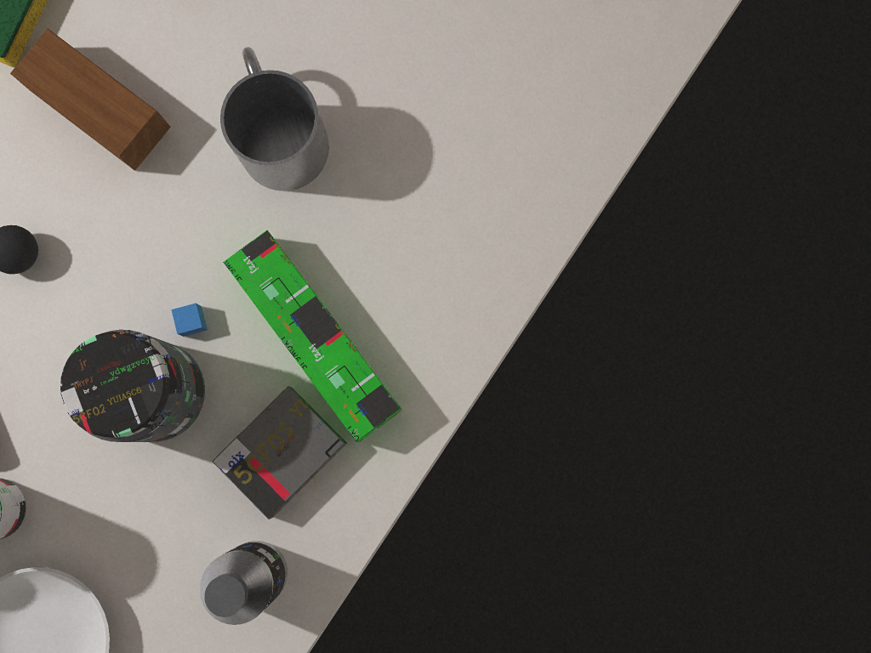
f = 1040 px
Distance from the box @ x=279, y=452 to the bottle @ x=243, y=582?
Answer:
0.138 m
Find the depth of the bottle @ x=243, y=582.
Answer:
0.773 m
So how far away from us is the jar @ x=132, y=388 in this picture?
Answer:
0.788 m
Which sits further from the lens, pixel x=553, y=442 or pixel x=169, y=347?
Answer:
Pixel x=553, y=442
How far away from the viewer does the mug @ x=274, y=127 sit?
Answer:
0.936 m
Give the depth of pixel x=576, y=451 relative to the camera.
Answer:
1.762 m
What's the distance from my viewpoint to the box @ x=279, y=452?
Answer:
0.882 m
